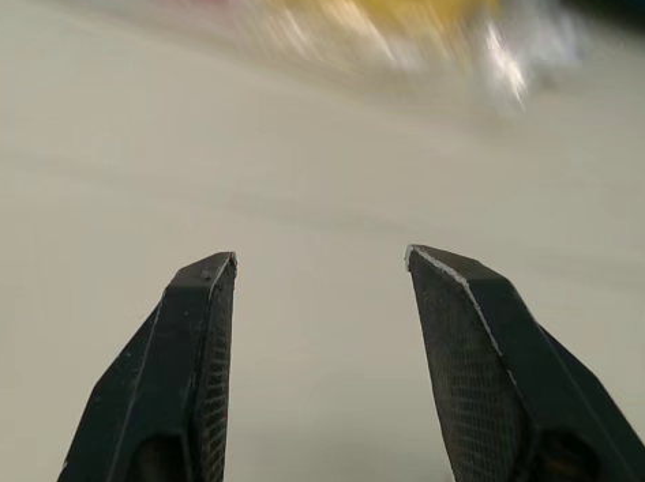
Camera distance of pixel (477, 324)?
Pixel (477, 324) sits about 7.2 cm away.
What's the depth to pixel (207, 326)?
Roughly 7.0 cm.
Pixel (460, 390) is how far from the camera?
7.8 cm, roughly.
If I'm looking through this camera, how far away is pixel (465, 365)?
7.6 cm or so.
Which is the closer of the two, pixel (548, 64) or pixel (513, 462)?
Pixel (513, 462) is in front.
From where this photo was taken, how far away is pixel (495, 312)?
It's roughly 7.1 cm from the lens.
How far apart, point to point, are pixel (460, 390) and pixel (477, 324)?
Estimated: 1.2 cm.
